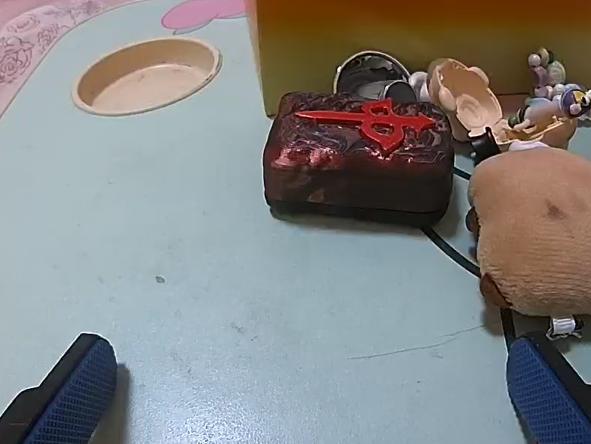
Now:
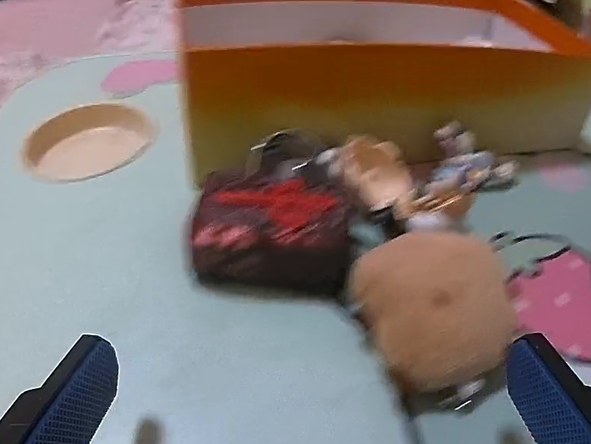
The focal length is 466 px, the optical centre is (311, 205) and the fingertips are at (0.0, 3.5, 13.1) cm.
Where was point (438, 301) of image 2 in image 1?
[558, 225]
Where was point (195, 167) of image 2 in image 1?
[266, 97]
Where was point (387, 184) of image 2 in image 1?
[478, 112]
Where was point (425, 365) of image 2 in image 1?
[540, 296]
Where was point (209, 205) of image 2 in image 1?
[289, 124]
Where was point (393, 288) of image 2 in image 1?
[507, 211]
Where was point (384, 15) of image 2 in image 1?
out of view
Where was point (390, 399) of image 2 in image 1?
[496, 345]
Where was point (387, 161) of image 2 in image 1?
[479, 85]
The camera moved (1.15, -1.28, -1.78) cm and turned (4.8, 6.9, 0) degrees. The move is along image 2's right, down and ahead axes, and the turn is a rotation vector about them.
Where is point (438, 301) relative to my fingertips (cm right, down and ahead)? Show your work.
Same point in image 1: (558, 225)
Lens distortion: too large to triangulate
Depth by eye ≈ 13.2 cm
Right of the camera ≈ 3.8 cm
Down from the camera ≈ 2.8 cm
Offset = (right, down, depth) - fingertips = (3.8, 2.8, 13.2) - (0.0, 3.5, 13.1) = (3.8, -0.7, 0.1) cm
Between the fingers? maybe
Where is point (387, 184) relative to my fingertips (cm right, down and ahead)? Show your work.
Same point in image 1: (478, 112)
Lens distortion: too large to triangulate
Depth by eye ≈ 19.8 cm
Right of the camera = (x - centre x) * depth / focal length = (387 - 311) * 19.8 / 466 = 3.2 cm
Down from the camera = (y - centre y) * depth / focal length = (184 - 205) * 19.8 / 466 = -0.9 cm
Offset = (right, down, depth) - fingertips = (3.2, -0.9, 19.8) - (0.0, 3.5, 13.1) = (3.2, -4.4, 6.7) cm
Between the fingers? no
